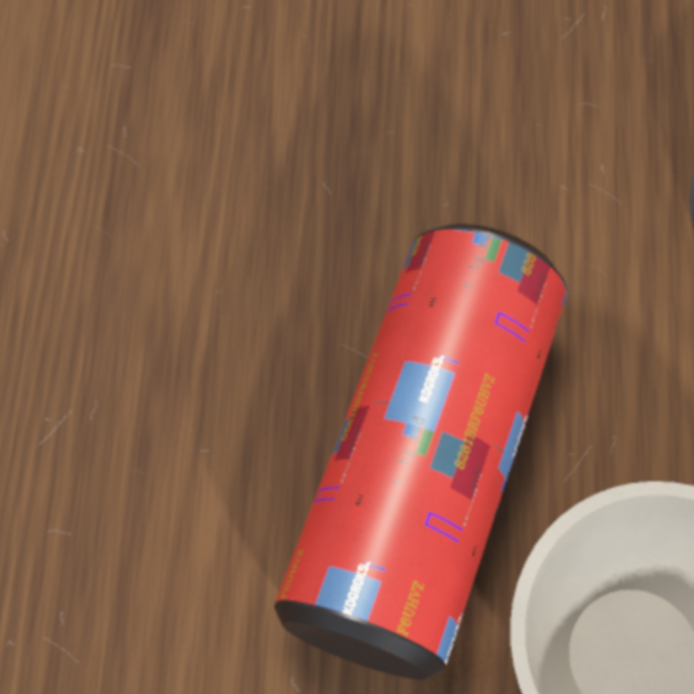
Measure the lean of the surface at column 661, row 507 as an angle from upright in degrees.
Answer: 21 deg
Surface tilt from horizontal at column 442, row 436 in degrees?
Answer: 7 deg
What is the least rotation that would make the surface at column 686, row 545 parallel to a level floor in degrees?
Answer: 59 deg
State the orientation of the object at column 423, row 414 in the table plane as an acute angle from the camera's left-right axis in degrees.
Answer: 70 deg
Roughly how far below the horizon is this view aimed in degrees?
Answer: 68 deg
